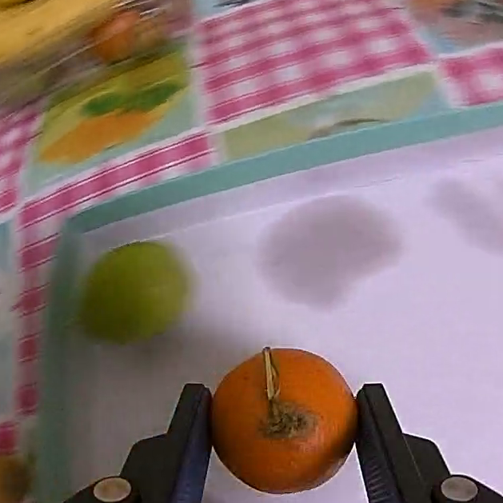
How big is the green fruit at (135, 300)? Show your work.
True size ≈ 3.7 cm
Edge pixels: (135, 242), (135, 340)
Apparent size = 340 - 242 = 98 px
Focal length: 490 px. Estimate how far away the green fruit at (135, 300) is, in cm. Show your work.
Distance = focal length · true size / apparent size = 490 · 3.7 / 98 = 18.5 cm
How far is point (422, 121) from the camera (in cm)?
18.4
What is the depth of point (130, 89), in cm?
28.0
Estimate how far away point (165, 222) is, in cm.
21.5
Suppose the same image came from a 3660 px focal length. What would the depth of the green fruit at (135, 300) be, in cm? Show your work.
Distance = focal length · true size / apparent size = 3660 · 3.7 / 98 = 138.2 cm
